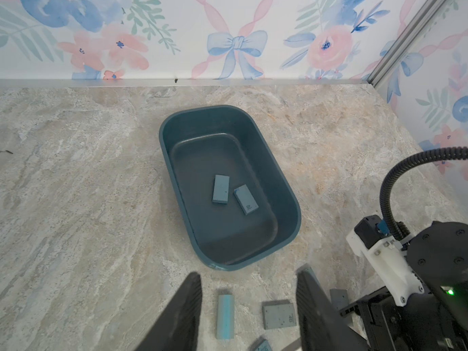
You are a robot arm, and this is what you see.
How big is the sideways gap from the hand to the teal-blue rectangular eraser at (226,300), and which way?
left: 31 mm
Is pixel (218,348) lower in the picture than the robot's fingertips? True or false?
true
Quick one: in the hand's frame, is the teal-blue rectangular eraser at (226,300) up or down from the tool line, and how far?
down: 207 mm
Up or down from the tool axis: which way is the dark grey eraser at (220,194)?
down
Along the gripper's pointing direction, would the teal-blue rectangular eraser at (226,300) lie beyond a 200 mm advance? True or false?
false
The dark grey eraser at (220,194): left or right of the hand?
left
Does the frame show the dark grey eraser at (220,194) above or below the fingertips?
above
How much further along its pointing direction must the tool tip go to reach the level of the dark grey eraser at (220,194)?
239 mm
